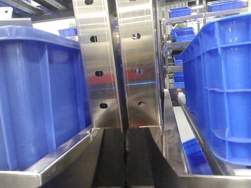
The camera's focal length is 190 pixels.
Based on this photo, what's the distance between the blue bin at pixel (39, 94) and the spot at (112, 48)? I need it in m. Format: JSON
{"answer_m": 0.117}
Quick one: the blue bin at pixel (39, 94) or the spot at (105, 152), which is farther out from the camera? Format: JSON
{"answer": "blue bin at pixel (39, 94)"}
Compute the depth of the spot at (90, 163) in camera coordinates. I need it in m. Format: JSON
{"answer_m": 0.081}
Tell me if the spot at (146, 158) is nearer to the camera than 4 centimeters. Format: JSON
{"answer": false}
